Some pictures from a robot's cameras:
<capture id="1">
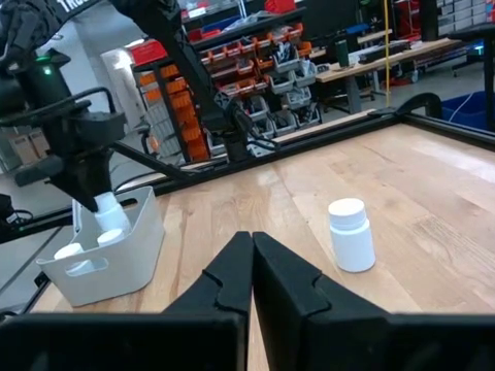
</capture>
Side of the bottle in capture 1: right.
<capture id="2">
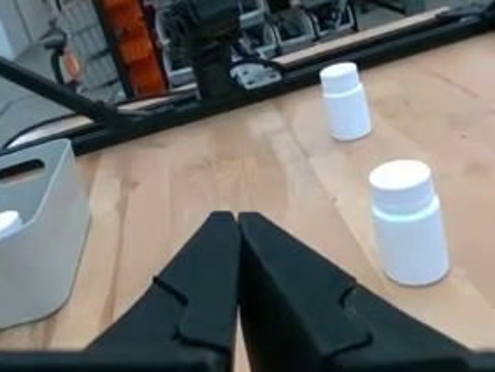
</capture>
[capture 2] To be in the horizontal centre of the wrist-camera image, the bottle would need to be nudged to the left.
